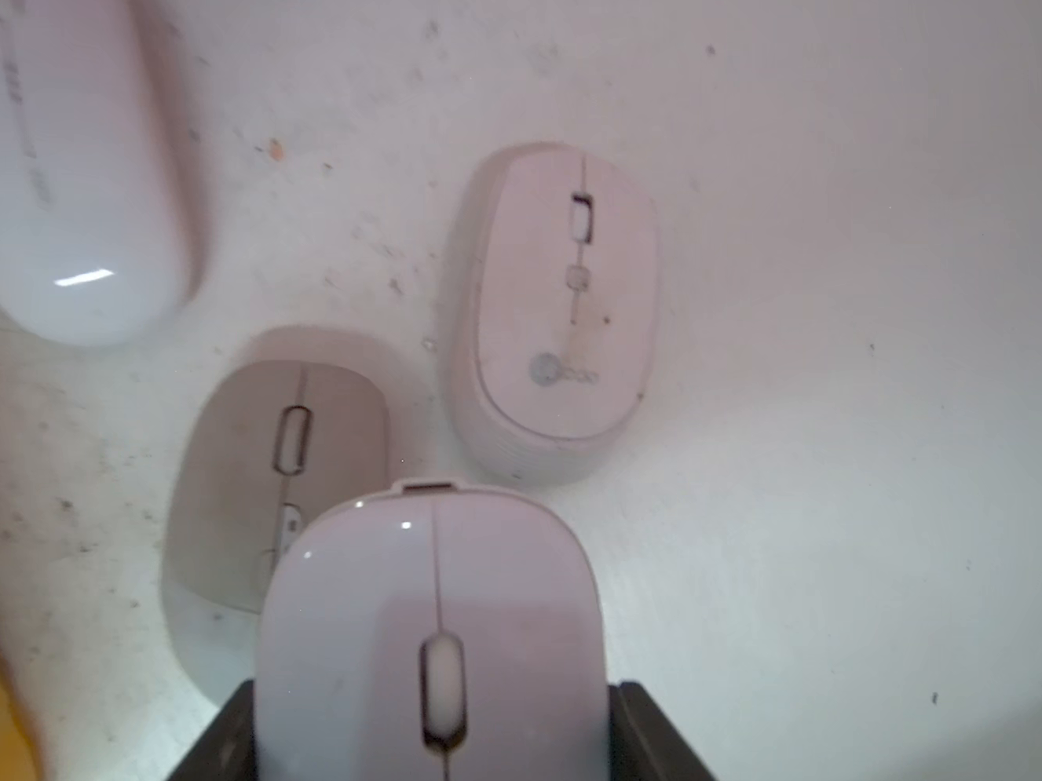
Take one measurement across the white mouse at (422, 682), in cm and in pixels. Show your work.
Actual size ≈ 5.3 cm
Edges: (255, 682), (606, 682)
Apparent size = 606 - 255 = 351 px
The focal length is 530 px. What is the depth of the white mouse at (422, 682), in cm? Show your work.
Depth = focal length × actual size / apparent size = 530 × 5.3 / 351 = 8.0 cm
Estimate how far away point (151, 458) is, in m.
0.17
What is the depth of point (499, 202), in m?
0.16
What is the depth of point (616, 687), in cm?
9.1
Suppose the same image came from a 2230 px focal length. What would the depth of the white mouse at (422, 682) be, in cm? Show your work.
Depth = focal length × actual size / apparent size = 2230 × 5.3 / 351 = 33.7 cm
